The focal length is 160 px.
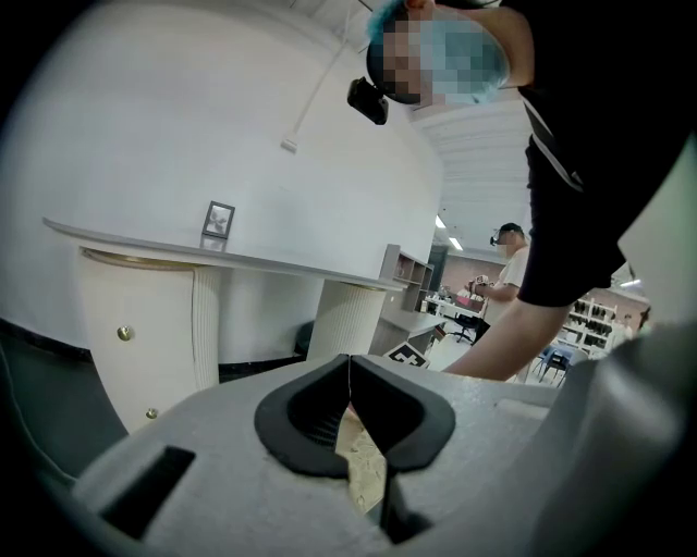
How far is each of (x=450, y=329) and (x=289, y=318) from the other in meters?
3.96

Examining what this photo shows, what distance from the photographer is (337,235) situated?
1007 millimetres

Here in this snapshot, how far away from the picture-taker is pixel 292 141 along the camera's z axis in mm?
689

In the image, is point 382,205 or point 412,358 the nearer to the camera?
point 412,358

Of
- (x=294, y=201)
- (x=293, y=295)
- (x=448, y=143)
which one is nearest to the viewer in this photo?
(x=294, y=201)

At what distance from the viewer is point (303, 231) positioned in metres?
0.86

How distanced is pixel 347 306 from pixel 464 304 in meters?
3.30

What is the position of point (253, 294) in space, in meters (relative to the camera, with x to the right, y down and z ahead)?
(-0.473, 0.092, 0.758)

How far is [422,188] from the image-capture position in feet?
5.21

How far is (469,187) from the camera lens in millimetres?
2177

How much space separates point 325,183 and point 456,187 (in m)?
2.69

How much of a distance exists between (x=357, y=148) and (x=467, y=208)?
10.178 feet

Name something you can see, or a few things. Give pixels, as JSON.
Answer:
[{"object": "cupboard", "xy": [132, 326]}]

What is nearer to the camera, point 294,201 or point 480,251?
point 294,201

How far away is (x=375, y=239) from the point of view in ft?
4.08

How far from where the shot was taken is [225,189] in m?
0.57

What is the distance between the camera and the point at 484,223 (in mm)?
3124

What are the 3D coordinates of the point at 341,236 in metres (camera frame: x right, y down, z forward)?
(-0.038, -0.253, 1.033)
